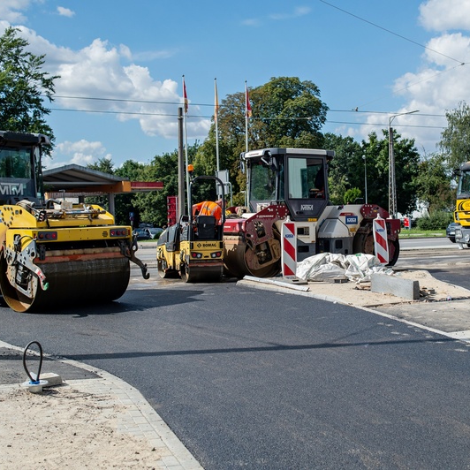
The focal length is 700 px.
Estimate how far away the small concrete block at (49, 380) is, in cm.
645.7
